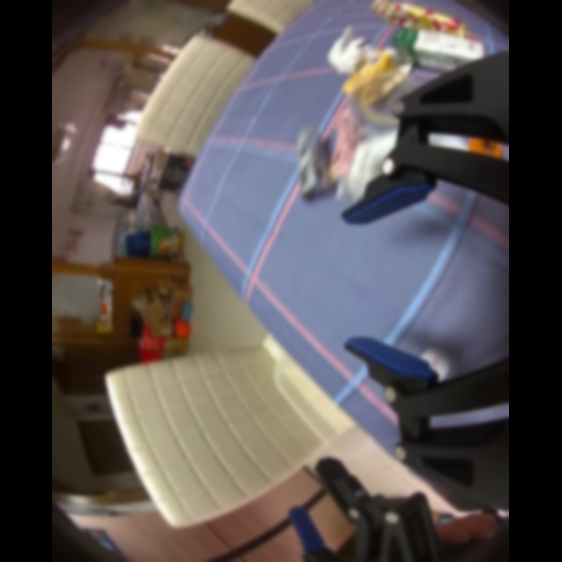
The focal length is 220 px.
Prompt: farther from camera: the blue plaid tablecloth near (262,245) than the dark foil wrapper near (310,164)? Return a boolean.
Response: True

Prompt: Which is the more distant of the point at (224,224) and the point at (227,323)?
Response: The point at (227,323)

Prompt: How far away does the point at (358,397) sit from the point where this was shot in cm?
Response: 16.2 cm

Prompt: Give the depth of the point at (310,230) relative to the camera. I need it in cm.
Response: 20.4 cm

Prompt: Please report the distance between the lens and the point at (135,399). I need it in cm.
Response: 32.7 cm

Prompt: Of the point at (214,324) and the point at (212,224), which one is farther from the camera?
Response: The point at (214,324)

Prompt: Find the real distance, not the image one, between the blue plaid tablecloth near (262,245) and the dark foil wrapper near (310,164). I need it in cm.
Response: 11.0 cm

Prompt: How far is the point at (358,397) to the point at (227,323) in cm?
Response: 159.9 cm

